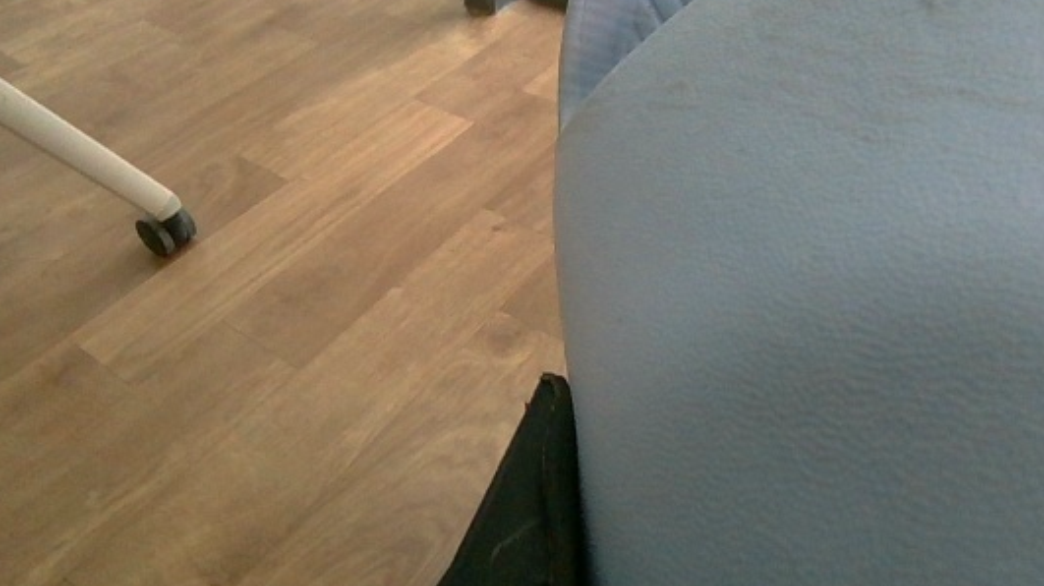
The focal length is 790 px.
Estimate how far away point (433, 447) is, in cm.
66.5
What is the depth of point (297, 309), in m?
0.799
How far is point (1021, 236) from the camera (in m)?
0.061
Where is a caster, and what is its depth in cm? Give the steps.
Pixel: (166, 236)
Edges: (144, 243), (192, 219)
Size in the image = √((192 − 144)² + (243 − 219)²) = 54 px
Real size ≈ 5.6 cm
Depth = focal length × real size ÷ size in the image = 790 × 5.6 ÷ 54 = 81.9 cm
